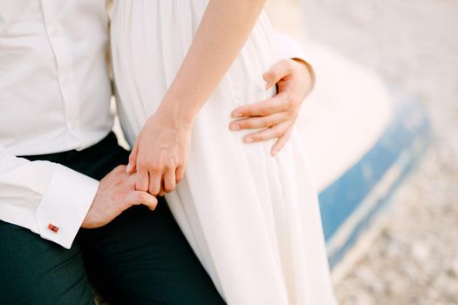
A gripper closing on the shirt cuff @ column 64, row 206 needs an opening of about 0.066 m.
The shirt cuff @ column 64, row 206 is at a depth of 1.099 m.
